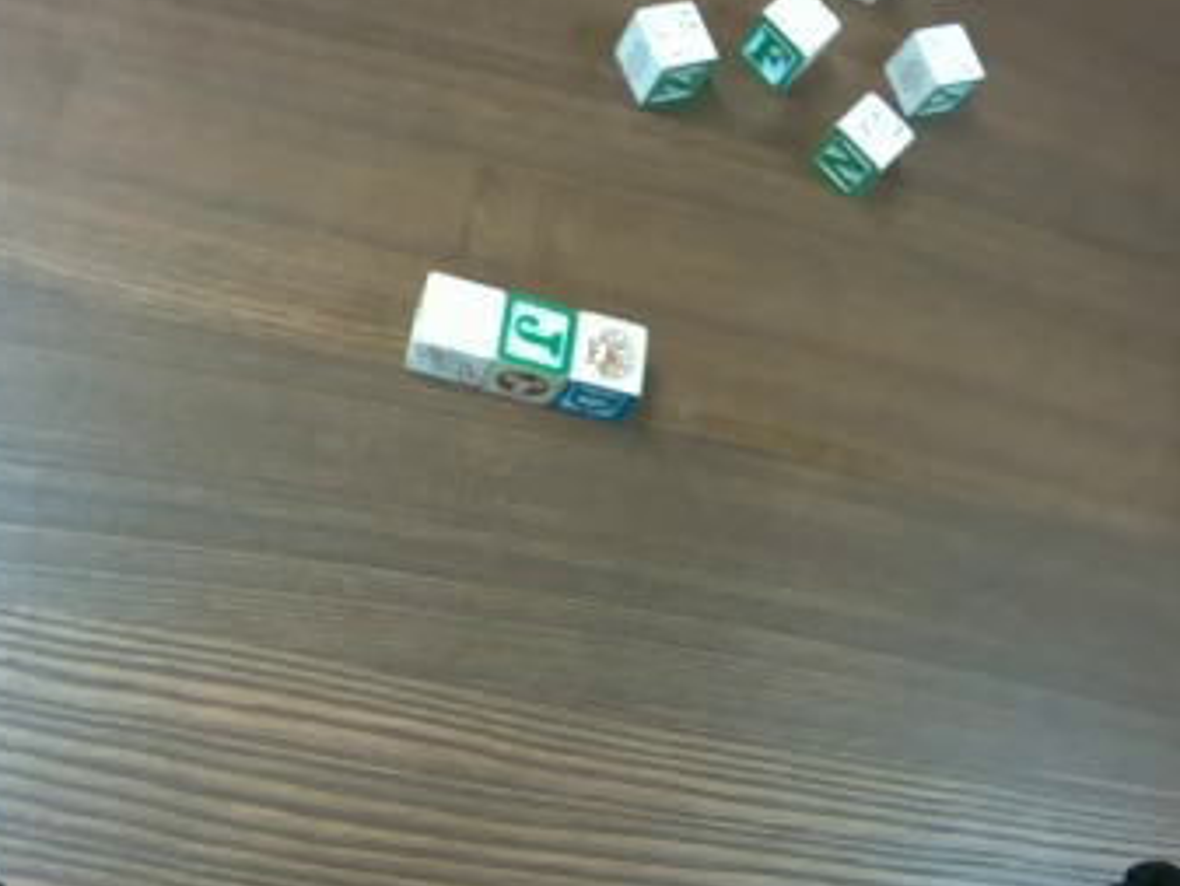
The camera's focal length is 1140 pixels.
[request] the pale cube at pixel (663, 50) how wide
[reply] 4.2 cm.
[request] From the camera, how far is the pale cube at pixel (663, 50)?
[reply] 49.8 cm.
